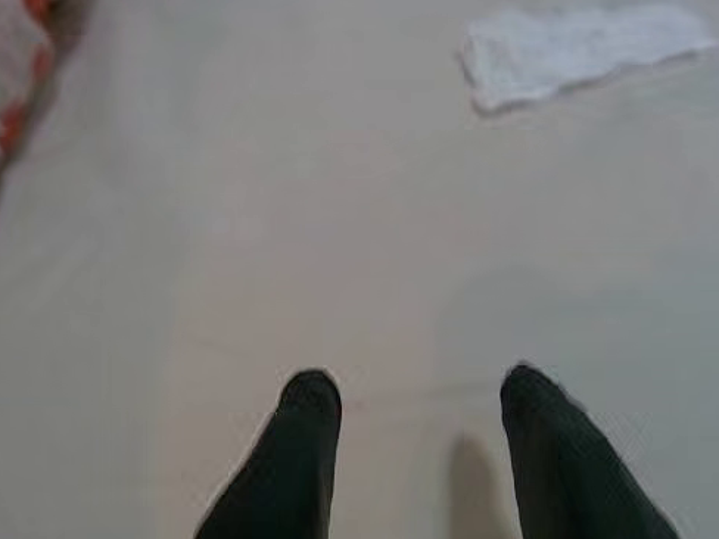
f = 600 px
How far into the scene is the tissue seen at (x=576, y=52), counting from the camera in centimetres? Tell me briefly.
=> 23.3 centimetres.
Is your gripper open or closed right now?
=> My gripper is open.
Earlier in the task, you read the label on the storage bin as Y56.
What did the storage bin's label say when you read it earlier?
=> It said Y56.
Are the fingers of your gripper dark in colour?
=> Yes, they are.
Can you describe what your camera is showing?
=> Two dark gripper fingers reach over a plain pale surface, with a white piece of cloth or tissue at the upper right and part of a red-and-white item at the upper left edge.
